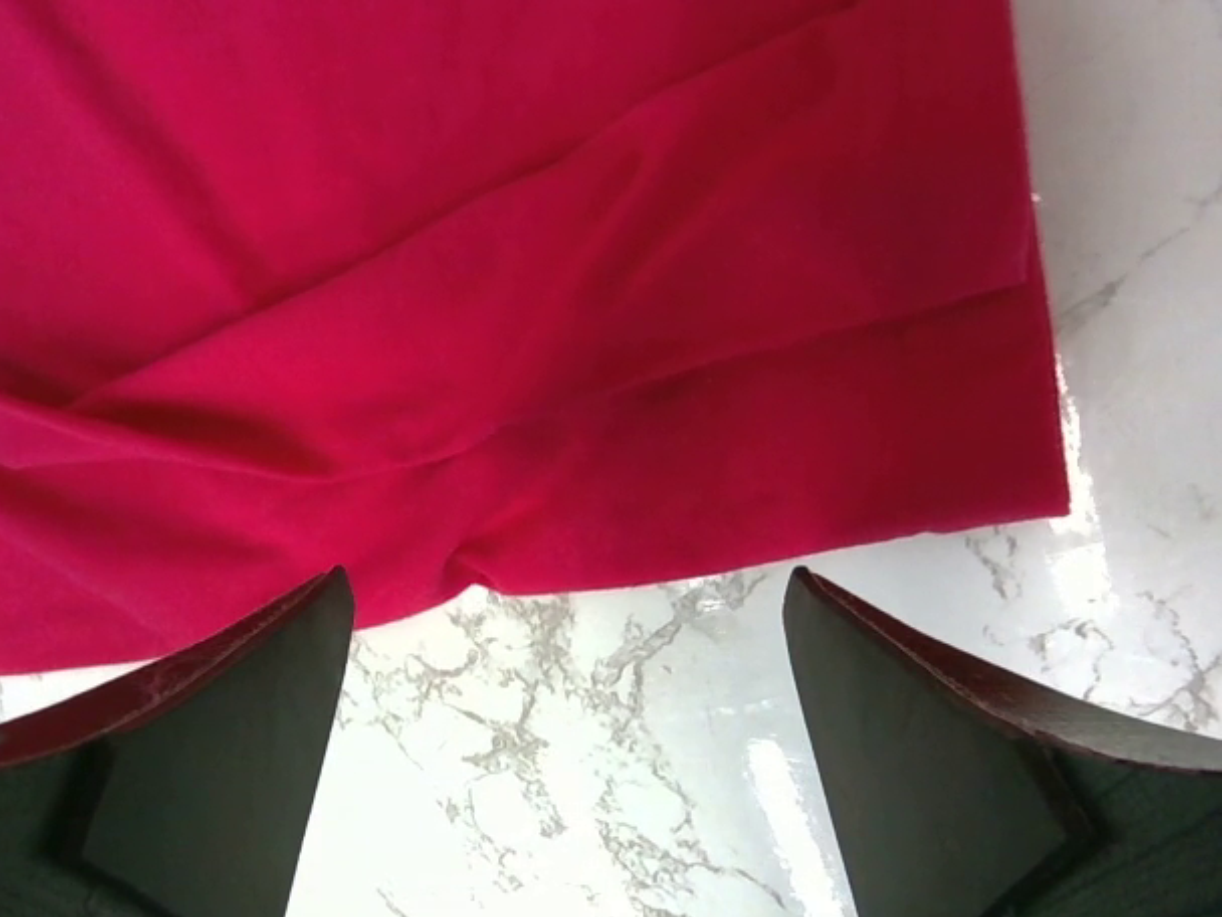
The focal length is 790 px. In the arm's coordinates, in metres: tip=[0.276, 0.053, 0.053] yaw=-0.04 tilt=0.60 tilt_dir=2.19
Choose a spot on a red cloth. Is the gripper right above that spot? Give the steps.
Red cloth: pixel (519, 296)
Spot straight below the gripper: (633, 510)
Error right in the picture ≈ -0.027 m
Error up in the picture ≈ 0.048 m
Picture right, in the arm's axes = (cos(yaw), sin(yaw)) = (cos(-0.04), sin(-0.04)) = (0.999, -0.040)
Picture up, in the arm's axes = (-sin(yaw), cos(yaw)) = (0.040, 0.999)
Move = error right × picture right + error up × picture up = -0.027 × (0.999, -0.040) + 0.048 × (0.040, 0.999) = (-0.025, 0.049) m
New position = tip + move = (0.276, 0.053) + (-0.025, 0.049) = (0.251, 0.102) m
Distance to move = √((-0.025)² + 0.049²) = 0.055 m
Lined up (within 0.02 m)? 0.055 ≥ 0.02, so no
